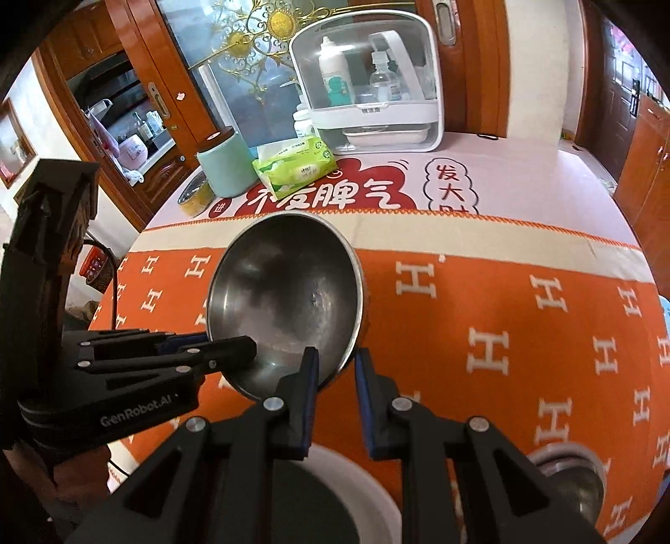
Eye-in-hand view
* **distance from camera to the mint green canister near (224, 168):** 431 millimeters
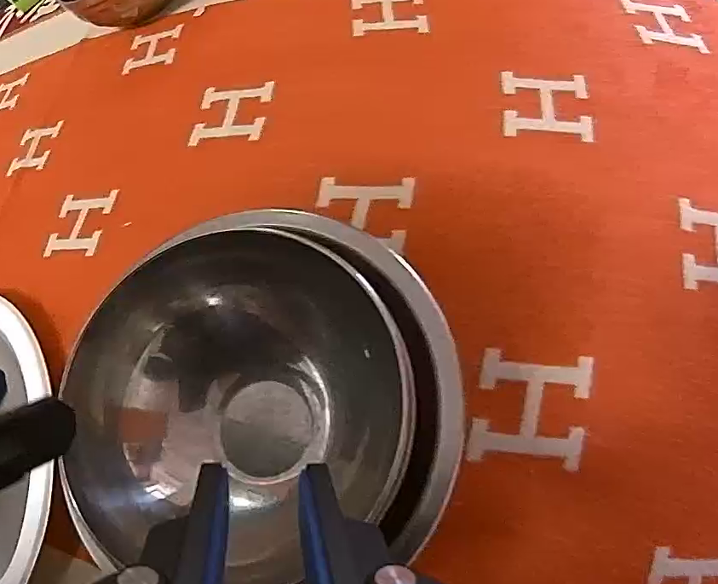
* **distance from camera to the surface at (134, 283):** 177 millimeters
